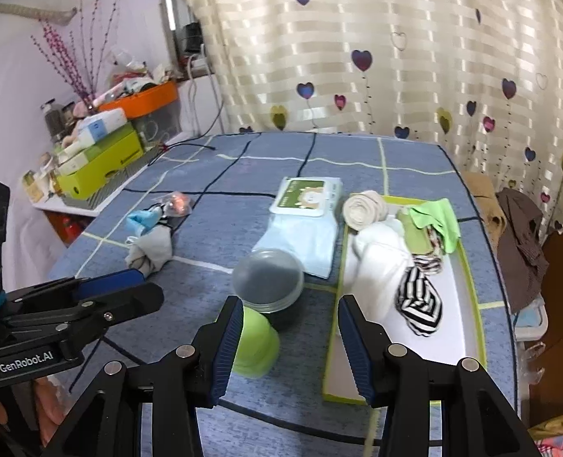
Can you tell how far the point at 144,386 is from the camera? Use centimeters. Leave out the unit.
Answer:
6.1
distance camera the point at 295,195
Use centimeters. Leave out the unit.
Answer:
31.1
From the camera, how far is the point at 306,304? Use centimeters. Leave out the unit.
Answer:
27.2
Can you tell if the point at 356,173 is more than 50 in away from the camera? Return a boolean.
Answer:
false
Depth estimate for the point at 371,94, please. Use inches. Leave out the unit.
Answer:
23.9
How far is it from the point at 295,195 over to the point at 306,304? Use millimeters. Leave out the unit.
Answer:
132
